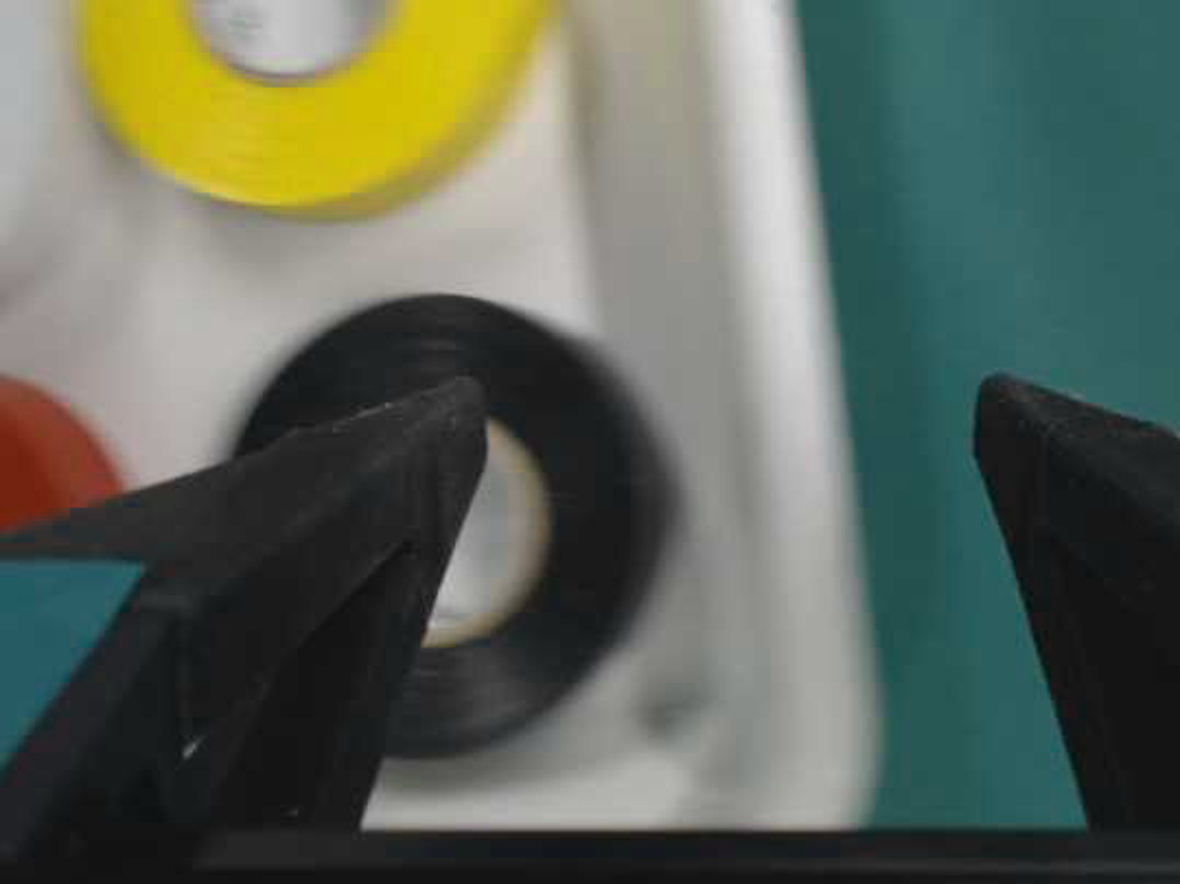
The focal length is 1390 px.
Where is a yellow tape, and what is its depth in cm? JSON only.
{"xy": [346, 138], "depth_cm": 21.5}
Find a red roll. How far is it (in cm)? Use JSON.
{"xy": [55, 467], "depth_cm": 22.5}
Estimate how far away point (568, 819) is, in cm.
20.6
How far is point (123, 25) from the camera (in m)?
0.222
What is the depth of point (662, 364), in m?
0.223
